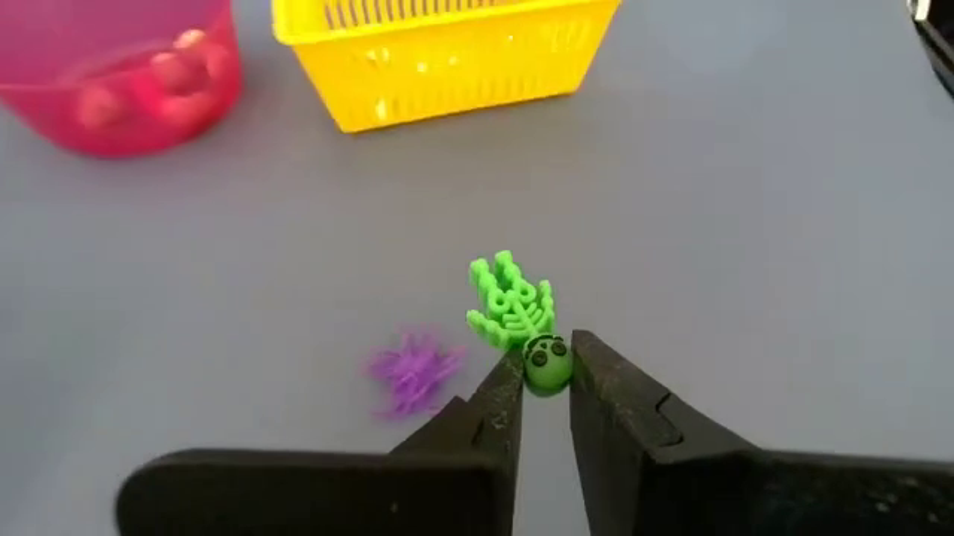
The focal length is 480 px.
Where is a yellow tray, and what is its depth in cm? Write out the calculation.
Pixel: (409, 60)
Endpoints: (303, 66), (588, 66)
Size in pixels = 588 - 303 = 285 px
Actual size: about 13.2 cm
Depth = focal length * actual size / size in pixels = 480 * 13.2 / 285 = 22.2 cm
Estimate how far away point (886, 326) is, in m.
0.176
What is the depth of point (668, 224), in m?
0.205
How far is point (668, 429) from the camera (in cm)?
6.3
